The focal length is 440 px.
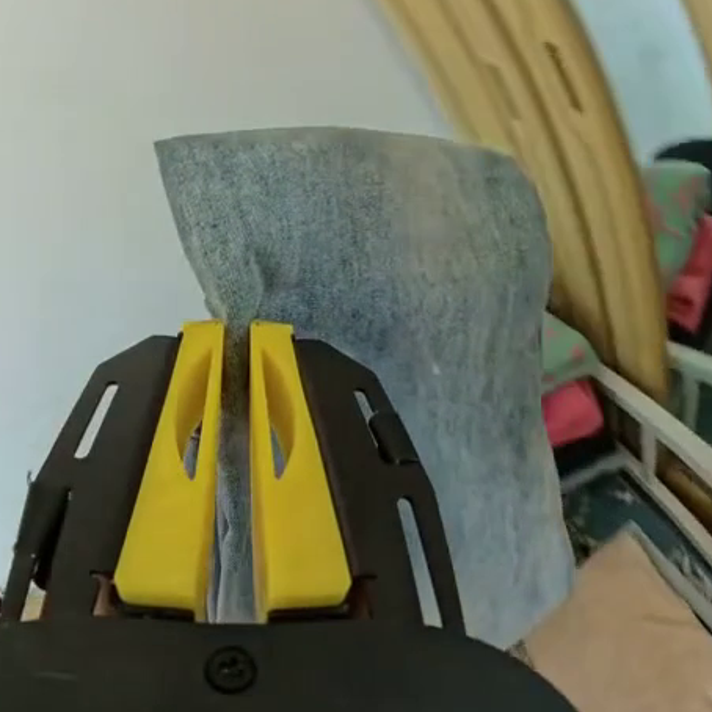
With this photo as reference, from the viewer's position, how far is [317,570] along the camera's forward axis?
6.4 centimetres

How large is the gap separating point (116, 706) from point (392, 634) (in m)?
0.04

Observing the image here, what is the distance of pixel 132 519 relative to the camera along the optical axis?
62 mm

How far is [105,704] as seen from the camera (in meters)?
0.04

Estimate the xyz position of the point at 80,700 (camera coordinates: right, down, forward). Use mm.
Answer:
(-29, 42, 36)

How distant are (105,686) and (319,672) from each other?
0.03 meters

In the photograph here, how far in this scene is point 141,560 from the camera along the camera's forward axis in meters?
0.06

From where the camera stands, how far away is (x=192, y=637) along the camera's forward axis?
0.153ft

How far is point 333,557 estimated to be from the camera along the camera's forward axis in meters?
0.07

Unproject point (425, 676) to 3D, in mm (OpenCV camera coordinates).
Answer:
(12, 41, 50)

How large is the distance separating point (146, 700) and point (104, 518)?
1.22 inches

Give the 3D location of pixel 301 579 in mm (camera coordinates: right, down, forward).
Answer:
(-7, 34, 63)

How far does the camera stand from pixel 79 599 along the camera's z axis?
0.162 ft

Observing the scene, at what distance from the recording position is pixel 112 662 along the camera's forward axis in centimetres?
4.1

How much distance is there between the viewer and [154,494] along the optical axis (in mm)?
66
